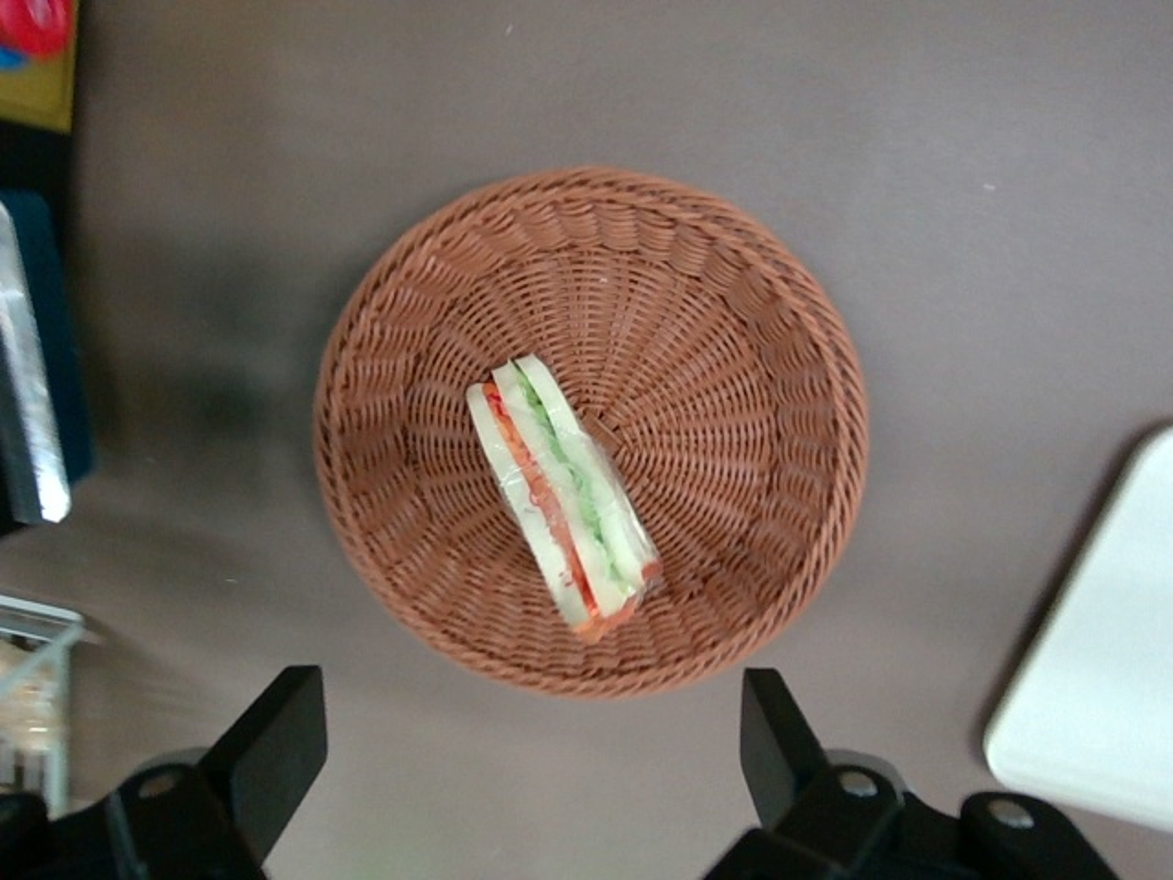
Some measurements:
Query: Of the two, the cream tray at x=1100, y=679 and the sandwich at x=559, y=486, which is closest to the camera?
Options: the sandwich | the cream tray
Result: the sandwich
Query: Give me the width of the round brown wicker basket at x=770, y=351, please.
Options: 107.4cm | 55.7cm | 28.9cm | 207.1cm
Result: 28.9cm
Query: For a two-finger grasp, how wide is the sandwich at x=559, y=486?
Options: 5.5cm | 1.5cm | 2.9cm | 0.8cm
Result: 5.5cm
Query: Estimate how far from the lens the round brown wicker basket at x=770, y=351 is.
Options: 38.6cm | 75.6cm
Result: 38.6cm
